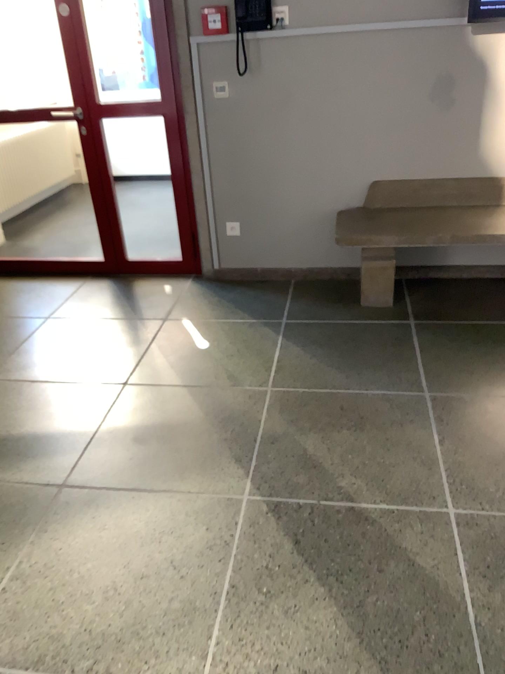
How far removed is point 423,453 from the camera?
7.03ft

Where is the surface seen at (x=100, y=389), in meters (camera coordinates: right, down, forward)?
(-0.72, 0.26, 2.66)

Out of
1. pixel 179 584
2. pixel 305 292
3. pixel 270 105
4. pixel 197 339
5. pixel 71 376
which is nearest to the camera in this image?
pixel 179 584

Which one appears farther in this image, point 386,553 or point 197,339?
point 197,339

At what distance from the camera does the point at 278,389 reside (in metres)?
2.56

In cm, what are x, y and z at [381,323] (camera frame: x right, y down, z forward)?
(69, -6, 307)

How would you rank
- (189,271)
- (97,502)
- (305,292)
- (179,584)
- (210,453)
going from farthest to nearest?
(189,271)
(305,292)
(210,453)
(97,502)
(179,584)

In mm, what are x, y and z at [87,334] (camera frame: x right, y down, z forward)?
(-927, -4, 3150)

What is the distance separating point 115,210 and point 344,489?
266cm

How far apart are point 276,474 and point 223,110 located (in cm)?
219

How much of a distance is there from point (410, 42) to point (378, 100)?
1.03ft

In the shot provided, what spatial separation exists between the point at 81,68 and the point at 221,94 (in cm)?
86

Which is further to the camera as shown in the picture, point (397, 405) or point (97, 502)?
point (397, 405)

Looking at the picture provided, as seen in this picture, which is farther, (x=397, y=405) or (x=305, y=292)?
(x=305, y=292)

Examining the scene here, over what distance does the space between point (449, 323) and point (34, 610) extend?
2.33 metres

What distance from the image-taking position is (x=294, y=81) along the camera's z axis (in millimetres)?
3145

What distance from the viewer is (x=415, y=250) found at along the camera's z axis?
318 centimetres

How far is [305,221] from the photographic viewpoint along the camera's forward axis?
3518mm

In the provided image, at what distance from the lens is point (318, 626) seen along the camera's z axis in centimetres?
155

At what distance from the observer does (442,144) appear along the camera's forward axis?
3182mm

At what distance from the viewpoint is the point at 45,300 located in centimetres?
362

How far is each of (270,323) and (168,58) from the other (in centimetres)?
162

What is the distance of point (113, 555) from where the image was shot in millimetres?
1804
